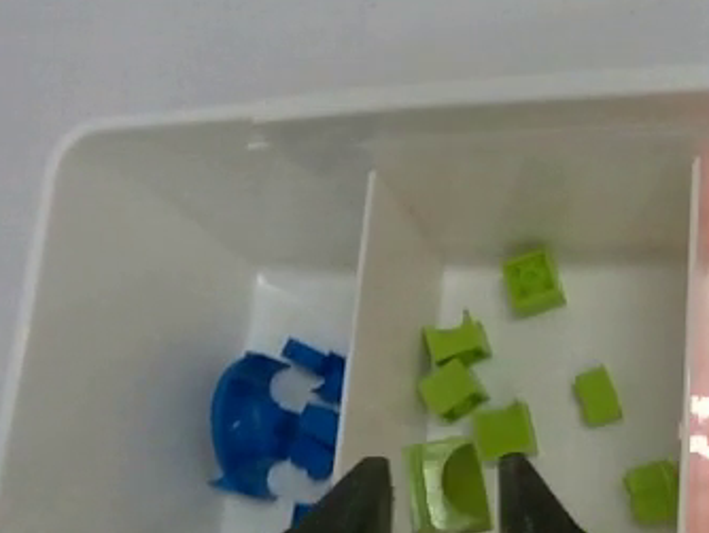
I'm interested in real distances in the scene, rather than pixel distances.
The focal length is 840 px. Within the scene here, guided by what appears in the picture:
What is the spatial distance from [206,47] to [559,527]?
0.308 m

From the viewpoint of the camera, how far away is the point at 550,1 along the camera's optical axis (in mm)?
309

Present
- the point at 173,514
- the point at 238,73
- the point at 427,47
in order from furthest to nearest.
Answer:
the point at 238,73 → the point at 427,47 → the point at 173,514

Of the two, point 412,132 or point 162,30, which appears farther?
point 162,30

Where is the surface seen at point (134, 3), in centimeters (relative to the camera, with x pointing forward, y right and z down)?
(39.5, -9.4, -11.3)

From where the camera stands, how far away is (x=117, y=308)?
265 mm

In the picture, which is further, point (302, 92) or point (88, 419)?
point (302, 92)

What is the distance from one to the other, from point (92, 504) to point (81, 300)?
0.059 meters

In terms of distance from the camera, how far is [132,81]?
1.253 ft

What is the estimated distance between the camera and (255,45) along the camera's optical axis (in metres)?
0.360

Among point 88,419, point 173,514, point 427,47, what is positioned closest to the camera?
point 88,419

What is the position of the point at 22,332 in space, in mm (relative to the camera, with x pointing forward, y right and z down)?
(238, -88, 18)

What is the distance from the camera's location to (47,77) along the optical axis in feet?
1.325

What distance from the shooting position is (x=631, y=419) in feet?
0.807

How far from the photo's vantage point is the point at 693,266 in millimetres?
190

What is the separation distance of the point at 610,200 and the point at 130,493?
16.9cm

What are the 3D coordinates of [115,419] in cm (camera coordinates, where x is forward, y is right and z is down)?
(26.1, -7.1, 4.7)

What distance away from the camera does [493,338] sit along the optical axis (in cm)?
27.3

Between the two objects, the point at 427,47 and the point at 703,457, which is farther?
the point at 427,47

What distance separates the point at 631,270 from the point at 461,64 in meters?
0.105

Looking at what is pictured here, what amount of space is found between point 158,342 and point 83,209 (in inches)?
1.90

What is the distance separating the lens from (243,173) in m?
0.255

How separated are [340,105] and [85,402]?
0.376 ft
